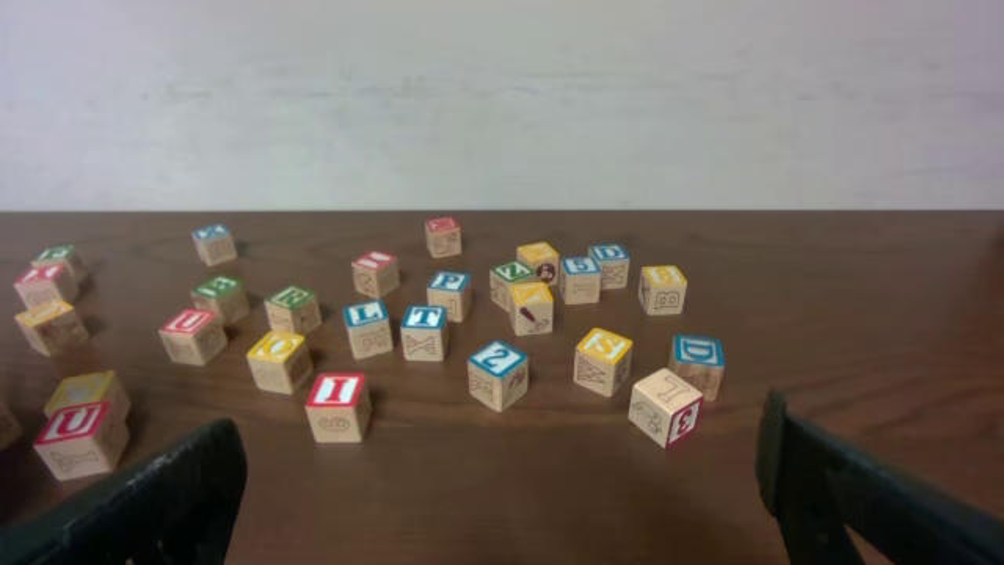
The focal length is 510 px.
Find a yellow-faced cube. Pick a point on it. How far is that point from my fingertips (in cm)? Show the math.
Where the fingertips would meet: at (495, 467), depth ≈ 9.5 cm
Yellow-faced cube: at (601, 369), depth ≈ 34.0 cm
Forward = object depth - fingertip depth = 34.0 - 9.5 = 24.5 cm
Right of the fingertips ≈ 7.0 cm
Down from the fingertips ≈ 2.5 cm
Straight-line distance = sqrt(forward^2 + right^2 + down^2) = sqrt(24.5^2 + 7.0^2 + 2.5^2) = 25.6 cm
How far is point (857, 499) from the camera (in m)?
0.072
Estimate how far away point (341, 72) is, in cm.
55.3
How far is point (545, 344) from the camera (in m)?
0.399
